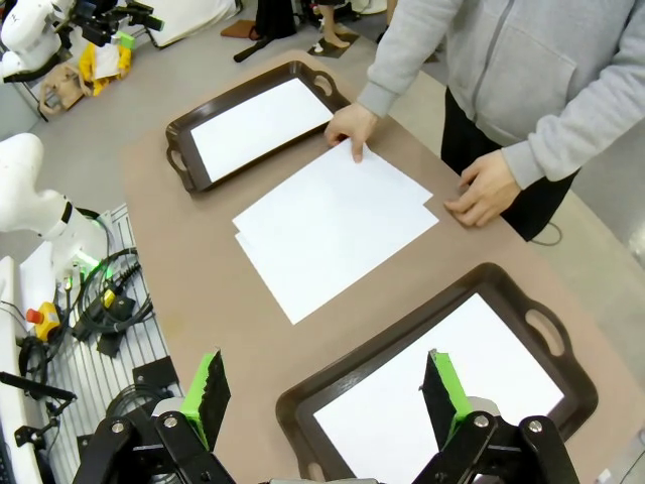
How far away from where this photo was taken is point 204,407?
0.358ft

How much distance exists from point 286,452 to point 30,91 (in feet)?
15.25

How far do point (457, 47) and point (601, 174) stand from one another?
5.394 feet

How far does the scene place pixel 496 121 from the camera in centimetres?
61.5

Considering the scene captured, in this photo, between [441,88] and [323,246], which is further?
[441,88]

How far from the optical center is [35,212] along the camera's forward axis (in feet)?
2.05

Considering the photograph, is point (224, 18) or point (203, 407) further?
point (224, 18)

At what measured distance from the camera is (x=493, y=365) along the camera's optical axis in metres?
0.46

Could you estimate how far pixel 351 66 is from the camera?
2353 millimetres

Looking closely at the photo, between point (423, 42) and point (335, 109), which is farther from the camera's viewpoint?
point (335, 109)

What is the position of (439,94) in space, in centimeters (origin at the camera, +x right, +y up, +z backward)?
(71.1, 99.1, -205.3)

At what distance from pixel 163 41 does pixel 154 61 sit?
25.1 cm

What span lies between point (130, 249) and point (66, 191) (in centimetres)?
217.6

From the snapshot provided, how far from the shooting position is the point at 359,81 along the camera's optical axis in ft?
7.33

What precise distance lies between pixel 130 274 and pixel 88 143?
2.52m

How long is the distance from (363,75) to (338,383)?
2264 millimetres

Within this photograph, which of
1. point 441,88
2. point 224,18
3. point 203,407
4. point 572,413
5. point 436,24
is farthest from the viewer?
point 224,18

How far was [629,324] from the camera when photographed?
1223mm

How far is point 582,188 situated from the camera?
5.174ft

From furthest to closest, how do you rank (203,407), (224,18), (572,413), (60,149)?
(224,18) → (60,149) → (572,413) → (203,407)

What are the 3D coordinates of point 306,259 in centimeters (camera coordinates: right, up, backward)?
(-3.1, -1.1, -60.2)

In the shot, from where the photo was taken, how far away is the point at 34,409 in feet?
2.18

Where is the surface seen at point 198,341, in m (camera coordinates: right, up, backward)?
(-0.210, -0.145, -0.562)
